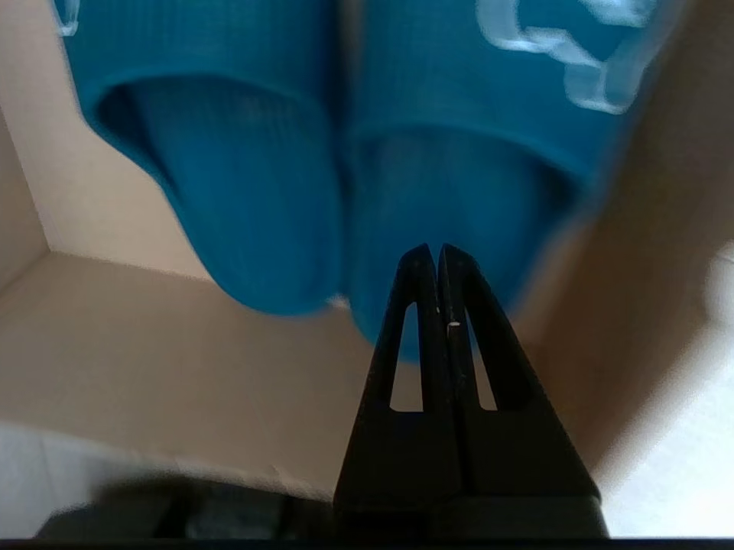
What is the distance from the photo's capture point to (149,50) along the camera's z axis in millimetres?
160

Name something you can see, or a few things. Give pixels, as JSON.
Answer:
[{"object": "box wall", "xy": [668, 230]}]

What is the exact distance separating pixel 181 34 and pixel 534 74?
0.365 feet

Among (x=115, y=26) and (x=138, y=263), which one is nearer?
(x=115, y=26)

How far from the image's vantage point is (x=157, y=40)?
158 mm

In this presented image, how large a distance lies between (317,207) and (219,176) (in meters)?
0.05

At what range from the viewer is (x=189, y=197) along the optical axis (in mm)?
243

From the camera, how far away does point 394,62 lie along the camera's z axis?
0.15m

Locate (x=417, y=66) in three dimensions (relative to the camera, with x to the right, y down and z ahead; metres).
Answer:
(0.016, -0.066, 0.152)

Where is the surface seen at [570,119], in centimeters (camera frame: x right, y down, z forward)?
(6.7, -5.1, 15.5)

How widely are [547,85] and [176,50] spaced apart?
0.389 ft

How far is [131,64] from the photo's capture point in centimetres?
16.5

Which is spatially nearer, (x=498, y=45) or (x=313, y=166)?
(x=498, y=45)

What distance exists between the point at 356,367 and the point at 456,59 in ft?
0.59

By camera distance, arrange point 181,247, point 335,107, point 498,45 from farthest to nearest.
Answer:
point 181,247 → point 335,107 → point 498,45

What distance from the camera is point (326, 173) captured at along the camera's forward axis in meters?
0.22

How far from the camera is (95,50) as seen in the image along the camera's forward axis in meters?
0.17

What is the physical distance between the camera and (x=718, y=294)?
27.4 cm
